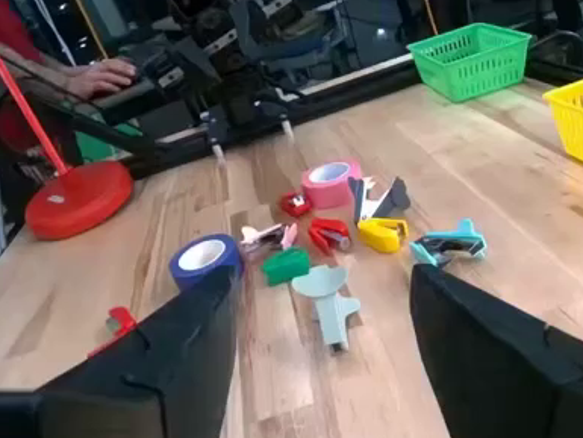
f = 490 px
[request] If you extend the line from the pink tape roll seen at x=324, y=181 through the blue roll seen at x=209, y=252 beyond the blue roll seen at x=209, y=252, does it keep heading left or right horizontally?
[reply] Left.
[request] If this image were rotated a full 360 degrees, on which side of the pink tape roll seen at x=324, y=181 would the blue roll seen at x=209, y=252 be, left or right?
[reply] Left.
